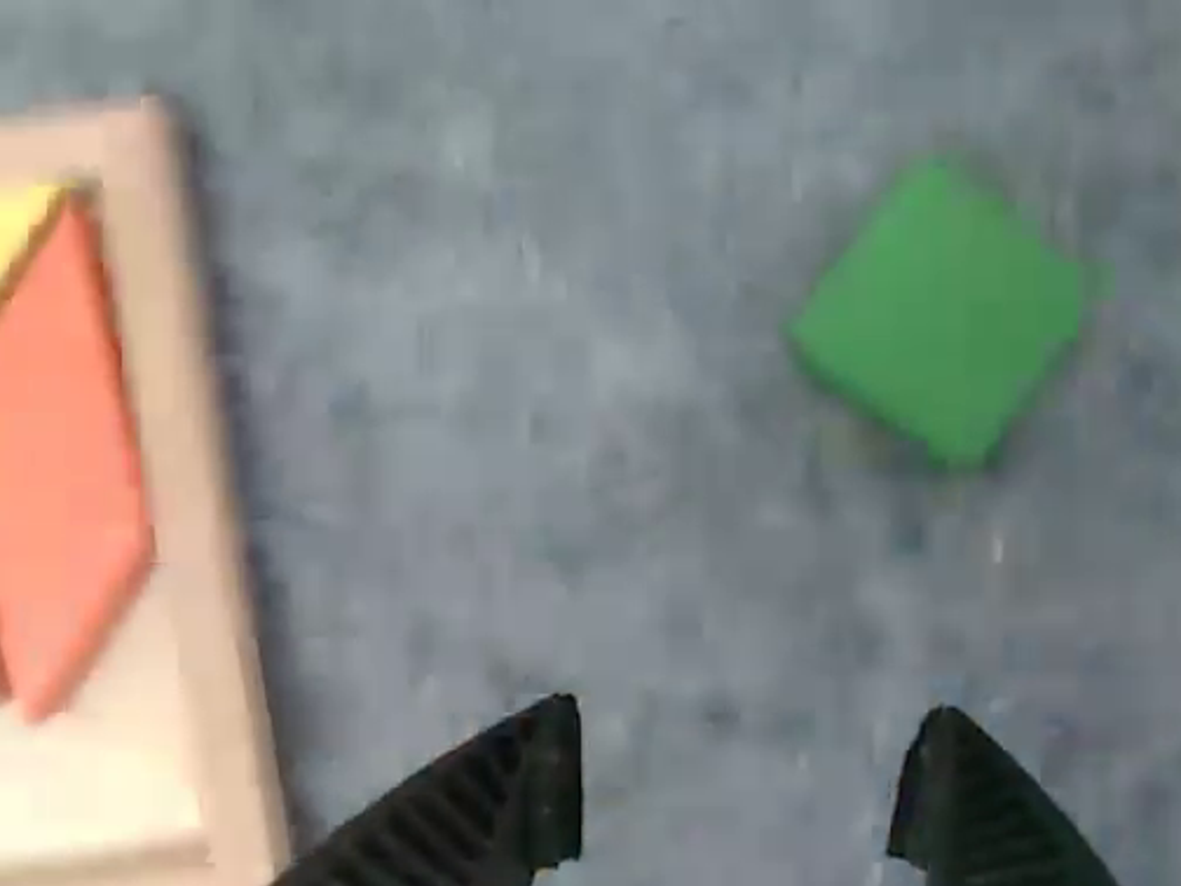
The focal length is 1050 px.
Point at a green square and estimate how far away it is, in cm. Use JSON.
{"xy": [947, 305], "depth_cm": 16.0}
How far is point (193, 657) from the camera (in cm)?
16.2
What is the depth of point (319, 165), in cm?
16.4
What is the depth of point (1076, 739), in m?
0.178
